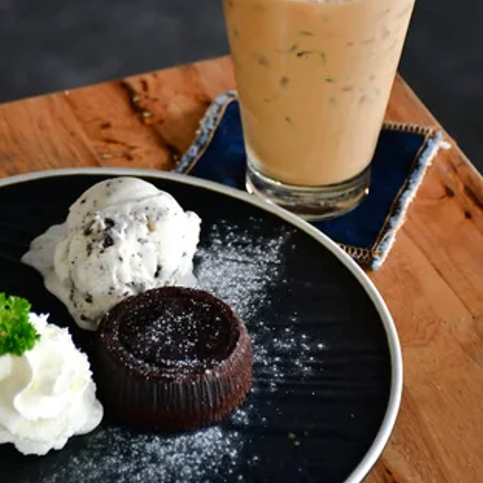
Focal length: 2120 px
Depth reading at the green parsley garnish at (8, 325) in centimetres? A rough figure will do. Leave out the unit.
82
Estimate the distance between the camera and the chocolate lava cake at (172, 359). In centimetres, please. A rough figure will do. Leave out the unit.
82
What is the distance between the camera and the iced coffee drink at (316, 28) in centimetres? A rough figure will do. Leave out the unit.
92
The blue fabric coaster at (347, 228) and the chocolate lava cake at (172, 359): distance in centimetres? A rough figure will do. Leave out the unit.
17
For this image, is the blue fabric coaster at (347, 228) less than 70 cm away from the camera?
No.
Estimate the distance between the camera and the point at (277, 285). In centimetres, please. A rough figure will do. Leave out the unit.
89
